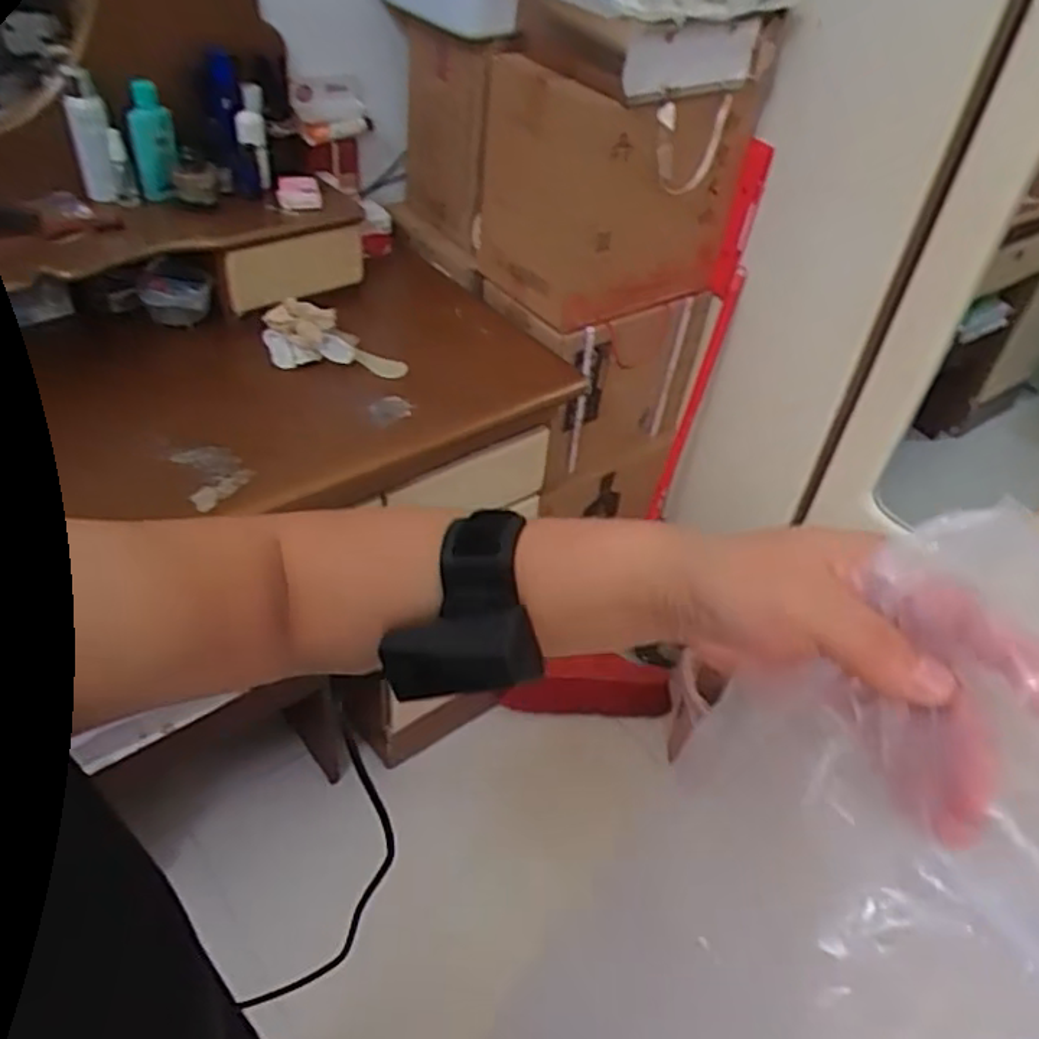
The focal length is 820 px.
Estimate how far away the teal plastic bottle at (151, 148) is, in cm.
111.5
